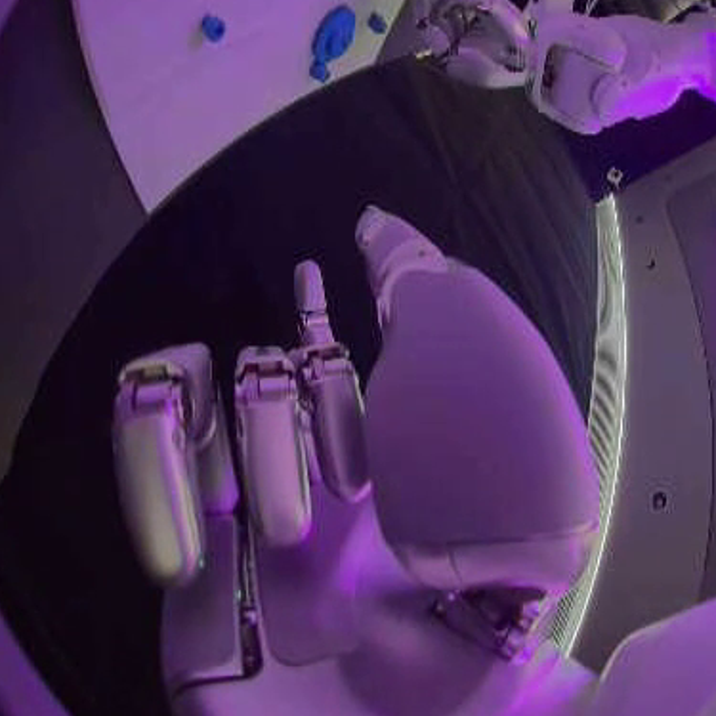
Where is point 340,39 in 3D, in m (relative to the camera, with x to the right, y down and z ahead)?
(-0.026, -0.279, 0.192)

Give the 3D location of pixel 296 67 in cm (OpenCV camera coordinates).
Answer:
(-7.6, -25.7, 20.8)

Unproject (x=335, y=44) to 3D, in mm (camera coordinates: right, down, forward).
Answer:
(-32, -274, 196)

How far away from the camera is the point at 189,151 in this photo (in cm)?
18.4

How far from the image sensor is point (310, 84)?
0.251m

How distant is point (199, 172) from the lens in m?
0.218

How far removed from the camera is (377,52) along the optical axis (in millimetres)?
290

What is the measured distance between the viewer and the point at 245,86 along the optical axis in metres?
0.177

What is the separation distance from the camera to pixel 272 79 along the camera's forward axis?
195 mm

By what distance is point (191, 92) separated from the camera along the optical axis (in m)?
0.134

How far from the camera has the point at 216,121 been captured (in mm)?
183

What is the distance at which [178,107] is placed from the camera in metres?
0.135
